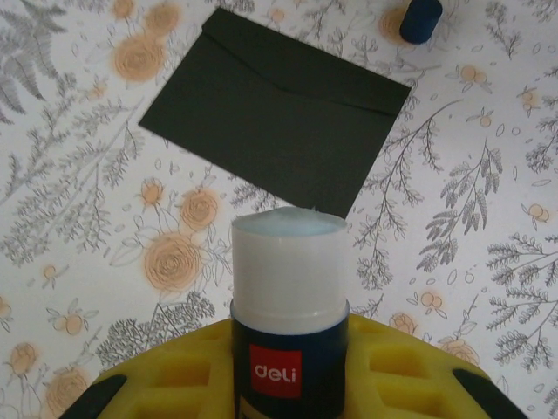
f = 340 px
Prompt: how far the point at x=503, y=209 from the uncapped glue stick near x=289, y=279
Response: 9.2 inches.

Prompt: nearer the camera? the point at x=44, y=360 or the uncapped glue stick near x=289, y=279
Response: The uncapped glue stick near x=289, y=279.

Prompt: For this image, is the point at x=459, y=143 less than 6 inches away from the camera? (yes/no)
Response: No.

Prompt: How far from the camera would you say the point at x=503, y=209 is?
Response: 9.3 inches.

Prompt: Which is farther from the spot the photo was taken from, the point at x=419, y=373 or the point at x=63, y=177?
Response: The point at x=63, y=177.

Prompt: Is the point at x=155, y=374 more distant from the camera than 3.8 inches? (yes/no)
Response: No.

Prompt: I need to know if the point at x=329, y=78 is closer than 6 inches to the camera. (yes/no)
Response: No.

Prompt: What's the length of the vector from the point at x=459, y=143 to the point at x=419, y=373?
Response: 8.9 inches.

